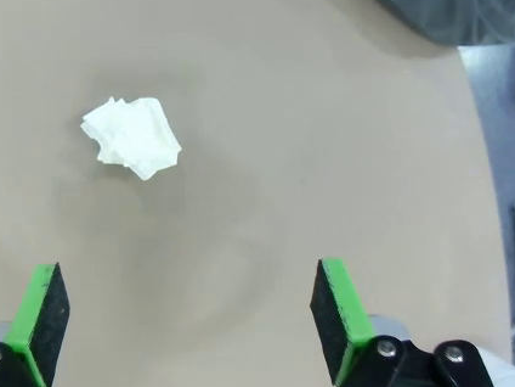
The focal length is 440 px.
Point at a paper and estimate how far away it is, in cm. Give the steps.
Location: (133, 134)
Edge pixels: (111, 97), (151, 175)
Size in pixels = sqrt((151 - 111)^2 + (175 - 97)^2) = 88 px
True size ≈ 6.5 cm
Distance = focal length * true size / size in pixels = 440 * 6.5 / 88 = 32.5 cm
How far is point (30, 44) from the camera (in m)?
0.334
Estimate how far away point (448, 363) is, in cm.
8.0
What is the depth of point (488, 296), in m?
0.406
